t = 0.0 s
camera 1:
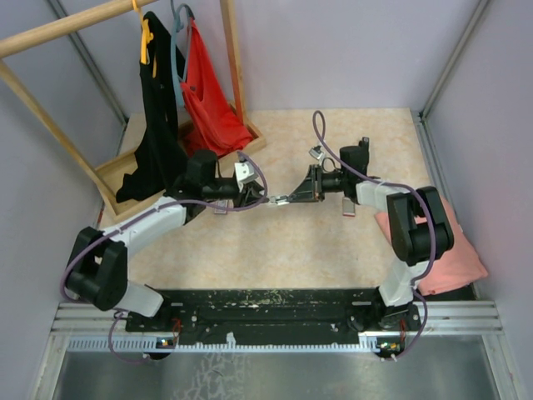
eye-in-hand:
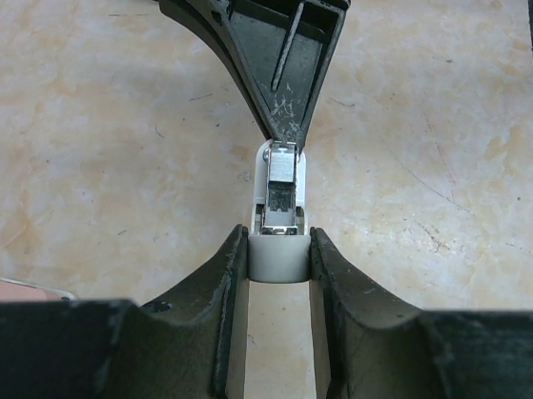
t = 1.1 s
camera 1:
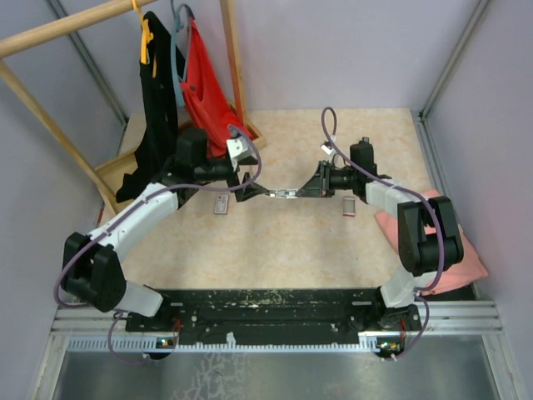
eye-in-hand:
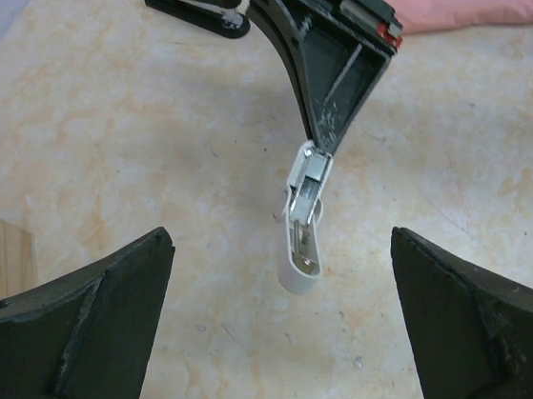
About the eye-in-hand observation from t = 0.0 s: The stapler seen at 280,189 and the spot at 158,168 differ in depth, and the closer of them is the stapler seen at 280,189.
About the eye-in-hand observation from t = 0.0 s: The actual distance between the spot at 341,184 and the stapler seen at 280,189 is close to 6 in.
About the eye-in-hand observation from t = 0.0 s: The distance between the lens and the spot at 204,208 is 13 in.
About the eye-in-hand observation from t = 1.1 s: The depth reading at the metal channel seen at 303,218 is 10 in.
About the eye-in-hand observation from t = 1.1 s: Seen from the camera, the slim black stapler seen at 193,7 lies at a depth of 19 in.
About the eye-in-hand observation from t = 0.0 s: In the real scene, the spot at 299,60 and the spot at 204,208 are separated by 7 in, point to point.
